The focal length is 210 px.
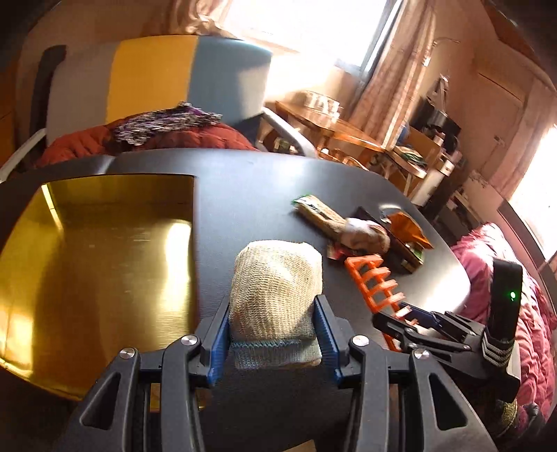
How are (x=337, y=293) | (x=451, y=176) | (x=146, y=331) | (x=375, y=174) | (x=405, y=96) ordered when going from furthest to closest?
(x=451, y=176) > (x=405, y=96) > (x=375, y=174) > (x=337, y=293) > (x=146, y=331)

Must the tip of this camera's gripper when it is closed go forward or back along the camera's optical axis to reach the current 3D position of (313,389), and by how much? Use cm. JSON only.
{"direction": "forward", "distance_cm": 4.8}

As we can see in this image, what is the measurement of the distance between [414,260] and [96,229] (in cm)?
50.9

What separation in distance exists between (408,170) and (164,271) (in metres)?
1.775

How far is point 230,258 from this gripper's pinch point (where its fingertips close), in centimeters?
14.7

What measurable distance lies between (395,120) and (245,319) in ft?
5.687

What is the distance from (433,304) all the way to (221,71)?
1096 millimetres

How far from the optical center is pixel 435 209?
1.958m

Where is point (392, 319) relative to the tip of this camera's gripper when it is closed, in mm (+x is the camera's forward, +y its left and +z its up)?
(47, -117, -41)

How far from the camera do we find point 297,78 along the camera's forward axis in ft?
3.600

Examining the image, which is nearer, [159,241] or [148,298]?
[148,298]

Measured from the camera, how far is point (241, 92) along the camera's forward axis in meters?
0.802

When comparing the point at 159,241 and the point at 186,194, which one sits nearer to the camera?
the point at 159,241

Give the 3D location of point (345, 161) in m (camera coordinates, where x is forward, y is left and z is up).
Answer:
(1.031, -0.378, 0.432)

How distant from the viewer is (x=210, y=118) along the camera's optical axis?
60.7cm

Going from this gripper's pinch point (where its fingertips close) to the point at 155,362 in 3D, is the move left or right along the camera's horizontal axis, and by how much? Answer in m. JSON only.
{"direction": "left", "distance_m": 0.047}

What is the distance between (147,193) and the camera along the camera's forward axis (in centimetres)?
26.7

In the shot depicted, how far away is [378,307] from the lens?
0.200 meters

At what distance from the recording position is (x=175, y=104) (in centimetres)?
72.2

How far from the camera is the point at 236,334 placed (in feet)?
0.329

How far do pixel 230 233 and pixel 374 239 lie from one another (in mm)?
213

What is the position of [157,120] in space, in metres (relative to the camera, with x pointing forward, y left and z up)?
(0.558, 0.392, 0.413)

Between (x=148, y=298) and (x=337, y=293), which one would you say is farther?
(x=337, y=293)

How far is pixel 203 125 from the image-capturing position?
60.7 cm

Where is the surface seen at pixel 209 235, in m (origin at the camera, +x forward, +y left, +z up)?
(0.283, 0.089, 0.010)

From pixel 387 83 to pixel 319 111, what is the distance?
598 mm

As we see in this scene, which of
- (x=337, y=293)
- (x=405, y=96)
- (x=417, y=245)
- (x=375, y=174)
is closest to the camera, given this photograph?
(x=337, y=293)
